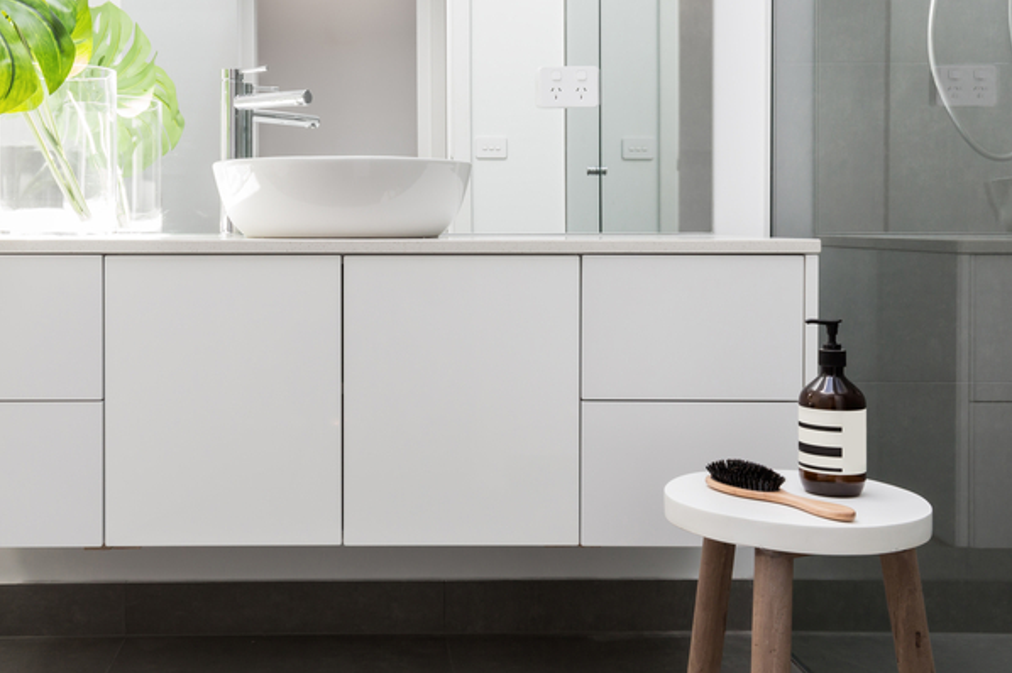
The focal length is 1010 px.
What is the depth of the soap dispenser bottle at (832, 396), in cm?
127.1
